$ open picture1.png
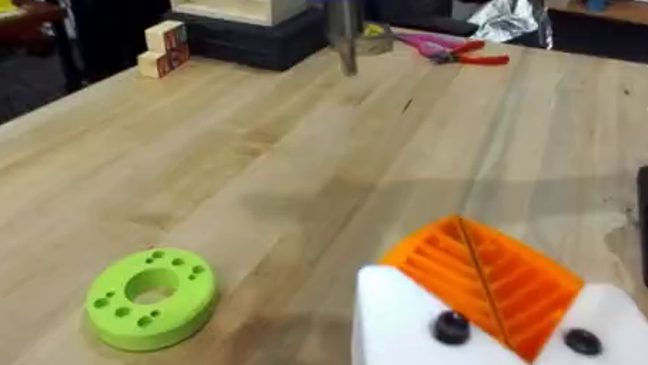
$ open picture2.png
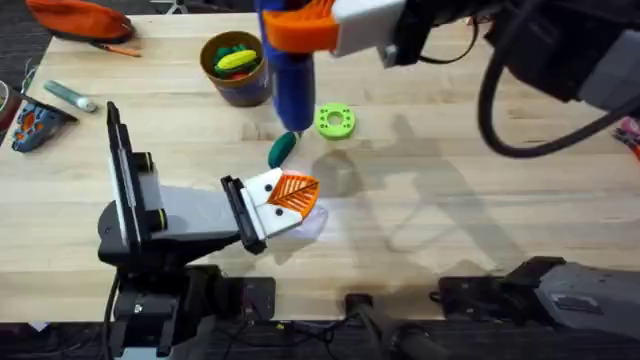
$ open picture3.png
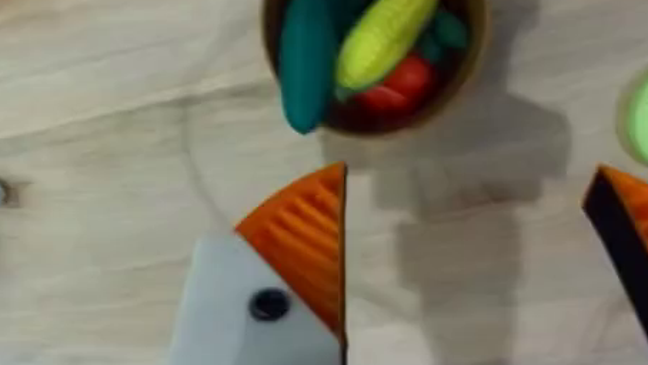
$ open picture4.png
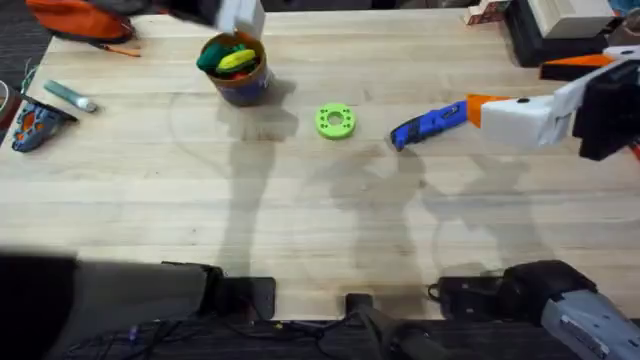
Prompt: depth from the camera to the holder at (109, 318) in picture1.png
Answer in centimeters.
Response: 34.6

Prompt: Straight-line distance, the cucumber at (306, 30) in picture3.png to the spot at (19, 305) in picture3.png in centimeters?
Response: 36.1

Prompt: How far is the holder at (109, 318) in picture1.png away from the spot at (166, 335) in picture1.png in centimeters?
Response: 4.0

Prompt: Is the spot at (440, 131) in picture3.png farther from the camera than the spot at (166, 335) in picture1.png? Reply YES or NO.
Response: YES

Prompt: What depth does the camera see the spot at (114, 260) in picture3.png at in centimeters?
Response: 45.9

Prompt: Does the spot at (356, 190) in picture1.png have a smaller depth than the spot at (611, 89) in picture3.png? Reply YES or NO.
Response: NO

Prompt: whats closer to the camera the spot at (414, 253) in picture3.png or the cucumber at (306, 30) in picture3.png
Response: cucumber at (306, 30) in picture3.png

